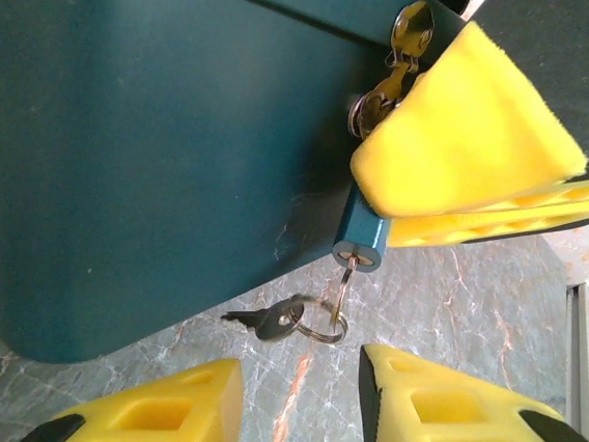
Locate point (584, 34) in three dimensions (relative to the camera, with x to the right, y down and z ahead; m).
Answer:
(0.048, -0.031, 0.066)

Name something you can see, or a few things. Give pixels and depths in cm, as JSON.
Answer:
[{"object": "padlock", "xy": [361, 238], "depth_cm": 8.1}]

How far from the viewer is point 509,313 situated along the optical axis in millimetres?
372

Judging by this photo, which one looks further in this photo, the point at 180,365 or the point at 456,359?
the point at 456,359

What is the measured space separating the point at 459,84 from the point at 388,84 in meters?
0.016

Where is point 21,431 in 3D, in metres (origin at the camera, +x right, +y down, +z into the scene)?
(-0.075, 0.058, 0.112)

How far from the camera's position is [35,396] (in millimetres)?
118

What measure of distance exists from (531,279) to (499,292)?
0.371 ft

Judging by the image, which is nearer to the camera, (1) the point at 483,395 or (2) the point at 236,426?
(1) the point at 483,395

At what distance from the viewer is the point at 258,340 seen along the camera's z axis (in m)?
0.179

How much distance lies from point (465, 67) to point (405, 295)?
0.221 m

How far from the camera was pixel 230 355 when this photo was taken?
16.7 centimetres

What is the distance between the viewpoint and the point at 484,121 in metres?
0.071

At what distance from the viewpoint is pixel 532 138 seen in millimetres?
68

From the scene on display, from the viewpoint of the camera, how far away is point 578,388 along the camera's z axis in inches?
15.27

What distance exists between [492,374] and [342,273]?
15.0 cm

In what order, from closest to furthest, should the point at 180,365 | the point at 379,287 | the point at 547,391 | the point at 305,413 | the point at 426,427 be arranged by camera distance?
the point at 426,427, the point at 180,365, the point at 305,413, the point at 379,287, the point at 547,391

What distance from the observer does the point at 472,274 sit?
1.194ft
